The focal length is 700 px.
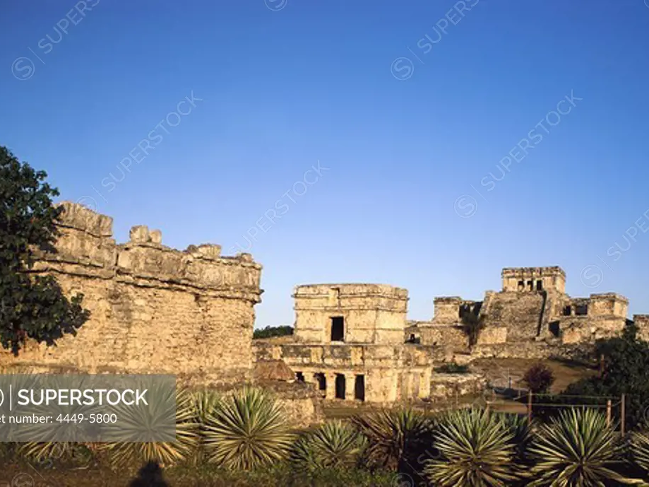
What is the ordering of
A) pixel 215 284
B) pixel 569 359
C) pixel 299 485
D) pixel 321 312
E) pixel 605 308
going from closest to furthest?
pixel 299 485 < pixel 215 284 < pixel 321 312 < pixel 569 359 < pixel 605 308

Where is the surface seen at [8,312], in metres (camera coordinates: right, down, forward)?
(-5.32, 1.15, 11.80)

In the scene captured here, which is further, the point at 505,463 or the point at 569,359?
the point at 569,359

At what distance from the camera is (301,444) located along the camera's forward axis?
13.4 metres

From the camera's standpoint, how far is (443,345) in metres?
48.2

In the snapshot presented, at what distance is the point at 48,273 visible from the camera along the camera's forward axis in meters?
12.6

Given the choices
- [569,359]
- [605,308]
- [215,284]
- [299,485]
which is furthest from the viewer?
[605,308]

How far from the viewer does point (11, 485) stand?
10.2 meters

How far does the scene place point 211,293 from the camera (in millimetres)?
16578

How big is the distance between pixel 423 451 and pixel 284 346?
16.6 meters

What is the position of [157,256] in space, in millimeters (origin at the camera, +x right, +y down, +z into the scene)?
(-3632, 293, 15286)

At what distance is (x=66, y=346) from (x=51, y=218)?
7.72 ft

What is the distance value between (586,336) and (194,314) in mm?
40232

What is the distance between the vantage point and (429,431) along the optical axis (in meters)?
13.8

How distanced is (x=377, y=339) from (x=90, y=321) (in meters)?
17.1

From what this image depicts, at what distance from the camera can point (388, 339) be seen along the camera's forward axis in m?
29.4

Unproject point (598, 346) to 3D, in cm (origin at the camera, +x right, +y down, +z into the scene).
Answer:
(1561, 588, 3982)

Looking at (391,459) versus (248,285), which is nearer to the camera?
(391,459)

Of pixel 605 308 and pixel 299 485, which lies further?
pixel 605 308

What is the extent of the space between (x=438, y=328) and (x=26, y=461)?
156 ft

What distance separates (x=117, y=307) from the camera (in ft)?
45.6

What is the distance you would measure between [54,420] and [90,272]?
2.95 m

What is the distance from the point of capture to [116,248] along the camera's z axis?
46.6 ft
